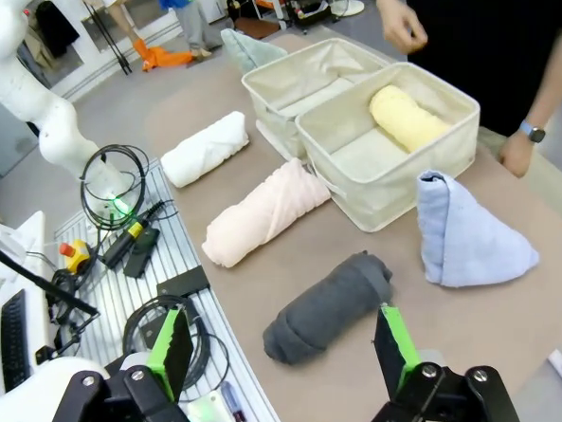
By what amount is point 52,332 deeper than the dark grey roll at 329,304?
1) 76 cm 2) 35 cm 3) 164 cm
2

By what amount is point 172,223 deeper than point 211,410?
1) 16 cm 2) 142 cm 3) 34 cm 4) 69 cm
3

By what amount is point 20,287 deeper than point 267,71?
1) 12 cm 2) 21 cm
1

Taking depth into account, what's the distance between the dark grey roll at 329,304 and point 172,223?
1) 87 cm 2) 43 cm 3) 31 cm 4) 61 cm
4

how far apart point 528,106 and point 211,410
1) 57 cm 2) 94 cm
2

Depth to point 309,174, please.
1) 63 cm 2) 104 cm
1

